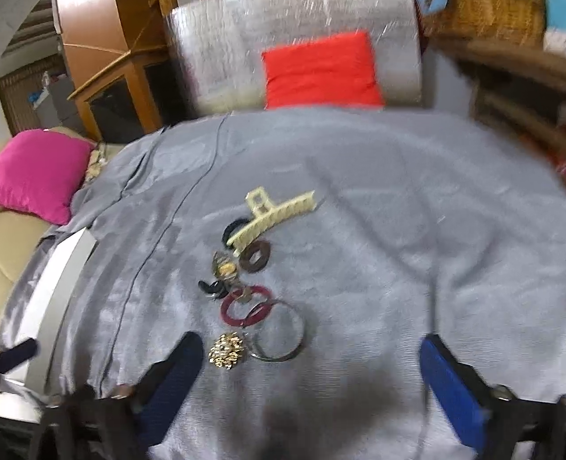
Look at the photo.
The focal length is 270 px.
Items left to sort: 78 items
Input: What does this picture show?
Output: It shows an open gripper in front of a small group of hair accessories and jewellery-like pieces lying on a grey cloth.
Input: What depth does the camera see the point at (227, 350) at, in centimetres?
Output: The depth is 23.4 cm.
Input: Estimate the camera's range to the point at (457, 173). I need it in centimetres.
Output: It's roughly 37.5 cm from the lens.
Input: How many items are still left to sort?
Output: There are 78 items left to sort.
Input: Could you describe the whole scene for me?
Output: A grey cloth is spread over a wide flat surface, with a small cluster of hair accessories and jewellery-like items in the middle, including a pale yellow claw clip, dark and red rings, a thin metal hoop and a gold beaded piece. A bright red cushion sits at the far end and a pink cushion is on the left, with wooden furniture in the background. Dark gripper fingers with blue parts reach in from the lower edges.
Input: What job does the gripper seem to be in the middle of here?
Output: It seems to be getting ready to pick up or sort the small accessories on the grey cloth.
